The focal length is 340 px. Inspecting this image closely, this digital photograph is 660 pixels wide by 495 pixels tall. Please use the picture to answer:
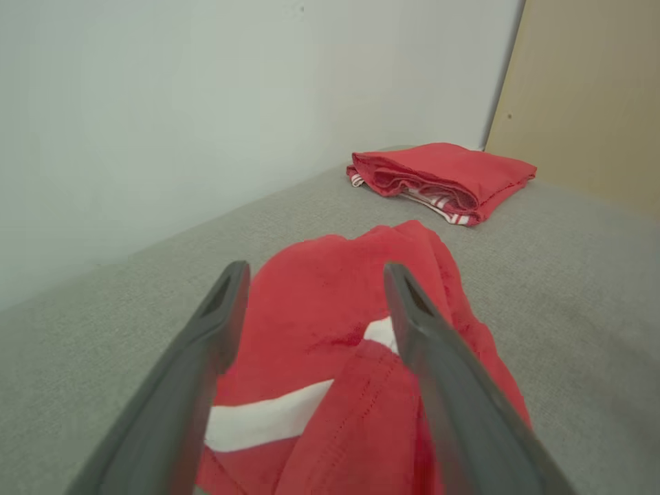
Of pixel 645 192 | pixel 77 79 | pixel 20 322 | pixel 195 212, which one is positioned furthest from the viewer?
pixel 645 192

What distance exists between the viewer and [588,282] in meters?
0.340

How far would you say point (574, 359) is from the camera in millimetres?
255

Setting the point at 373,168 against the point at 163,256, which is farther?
the point at 373,168

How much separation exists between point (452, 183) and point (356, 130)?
46.3 cm

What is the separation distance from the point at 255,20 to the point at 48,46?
0.284 meters

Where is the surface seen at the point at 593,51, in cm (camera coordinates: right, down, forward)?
(67.6, -50.5, 89.0)

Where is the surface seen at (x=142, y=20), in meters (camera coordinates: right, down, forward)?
(-0.230, -0.280, 0.392)

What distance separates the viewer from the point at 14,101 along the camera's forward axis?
0.327 m

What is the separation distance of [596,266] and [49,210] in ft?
2.103

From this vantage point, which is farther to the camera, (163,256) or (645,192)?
(645,192)

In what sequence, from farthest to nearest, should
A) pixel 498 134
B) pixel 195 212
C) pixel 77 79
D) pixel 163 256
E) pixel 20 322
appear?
pixel 498 134 > pixel 195 212 > pixel 77 79 > pixel 163 256 > pixel 20 322

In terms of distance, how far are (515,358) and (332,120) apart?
0.587m

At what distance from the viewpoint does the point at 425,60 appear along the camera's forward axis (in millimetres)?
867

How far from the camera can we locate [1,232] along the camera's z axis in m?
0.357

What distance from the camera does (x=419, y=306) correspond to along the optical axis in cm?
9.3

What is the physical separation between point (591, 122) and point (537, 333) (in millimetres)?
981

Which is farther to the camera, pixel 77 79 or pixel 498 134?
pixel 498 134

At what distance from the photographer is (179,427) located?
0.195 feet

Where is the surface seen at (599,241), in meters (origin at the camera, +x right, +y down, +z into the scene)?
(0.321, -0.007, 0.413)

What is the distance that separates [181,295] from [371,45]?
66.8cm

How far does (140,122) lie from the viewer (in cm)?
43.3

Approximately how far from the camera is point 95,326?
8.95 inches
